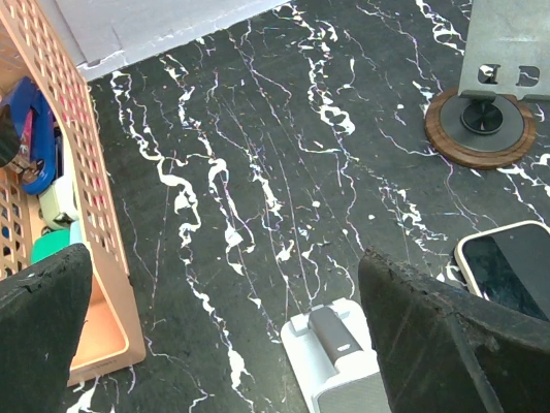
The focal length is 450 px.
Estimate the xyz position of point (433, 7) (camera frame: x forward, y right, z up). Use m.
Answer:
(0.511, 0.176, 0.222)

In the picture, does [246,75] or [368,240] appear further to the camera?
[246,75]

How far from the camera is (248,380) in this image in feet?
1.114

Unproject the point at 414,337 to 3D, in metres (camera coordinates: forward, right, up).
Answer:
(0.109, 0.032, -0.031)

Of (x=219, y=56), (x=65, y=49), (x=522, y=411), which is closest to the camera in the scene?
(x=522, y=411)

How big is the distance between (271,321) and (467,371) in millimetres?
284

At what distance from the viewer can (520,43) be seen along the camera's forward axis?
35.9 centimetres

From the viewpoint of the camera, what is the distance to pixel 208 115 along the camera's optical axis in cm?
46.1

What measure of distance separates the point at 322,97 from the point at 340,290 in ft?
0.665

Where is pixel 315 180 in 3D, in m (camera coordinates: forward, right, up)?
(0.417, 0.036, 0.024)

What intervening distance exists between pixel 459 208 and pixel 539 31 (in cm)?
14.7

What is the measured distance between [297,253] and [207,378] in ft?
0.408

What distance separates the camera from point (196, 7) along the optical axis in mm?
505

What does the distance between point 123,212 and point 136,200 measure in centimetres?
1.7

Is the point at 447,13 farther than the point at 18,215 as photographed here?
Yes

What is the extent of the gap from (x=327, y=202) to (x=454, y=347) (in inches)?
12.49

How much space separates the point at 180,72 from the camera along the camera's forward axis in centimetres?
49.2

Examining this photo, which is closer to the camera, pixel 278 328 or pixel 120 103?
pixel 278 328

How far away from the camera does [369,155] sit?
1.400 ft

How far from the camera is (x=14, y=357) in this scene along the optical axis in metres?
0.091

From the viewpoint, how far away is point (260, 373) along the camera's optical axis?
1.120 ft

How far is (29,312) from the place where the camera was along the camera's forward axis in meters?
0.098

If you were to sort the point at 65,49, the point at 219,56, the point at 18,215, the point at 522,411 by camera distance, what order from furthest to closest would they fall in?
the point at 219,56 → the point at 65,49 → the point at 18,215 → the point at 522,411
